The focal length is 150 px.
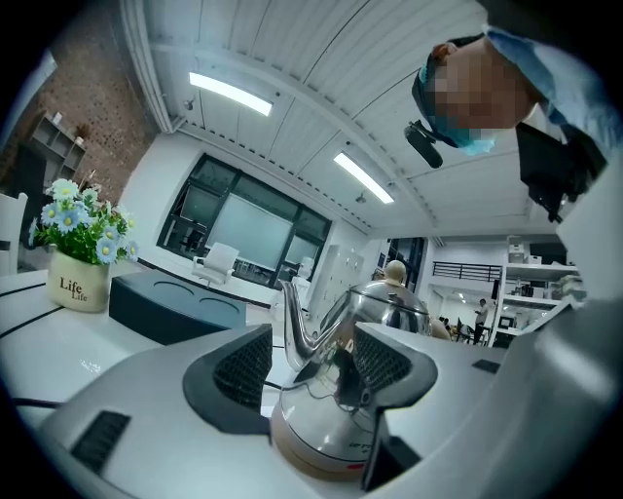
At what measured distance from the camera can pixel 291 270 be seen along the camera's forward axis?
11.795 ft

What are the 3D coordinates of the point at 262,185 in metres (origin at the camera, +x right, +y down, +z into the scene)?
(-1.238, -1.593, 3.212)

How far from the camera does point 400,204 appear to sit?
106.14 inches

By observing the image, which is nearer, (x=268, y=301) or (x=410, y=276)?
(x=268, y=301)

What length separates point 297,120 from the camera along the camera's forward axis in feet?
5.515

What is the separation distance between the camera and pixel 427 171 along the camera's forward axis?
5.483 ft

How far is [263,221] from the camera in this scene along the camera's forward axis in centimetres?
324.6

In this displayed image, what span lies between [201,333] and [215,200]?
11.251ft

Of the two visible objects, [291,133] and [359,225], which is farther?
[359,225]

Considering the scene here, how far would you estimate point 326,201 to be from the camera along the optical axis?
11.698ft

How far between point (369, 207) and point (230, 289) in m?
3.572

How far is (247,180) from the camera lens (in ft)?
10.004

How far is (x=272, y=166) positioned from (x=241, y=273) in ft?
8.063

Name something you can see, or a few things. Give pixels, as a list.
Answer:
- kettle (341, 409)

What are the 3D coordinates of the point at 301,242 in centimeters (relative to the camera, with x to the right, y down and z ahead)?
(-33.1, -26.0, 370.1)

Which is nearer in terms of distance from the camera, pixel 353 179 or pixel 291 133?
pixel 291 133

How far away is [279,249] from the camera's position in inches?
135.42

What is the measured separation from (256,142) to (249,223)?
66.66 inches
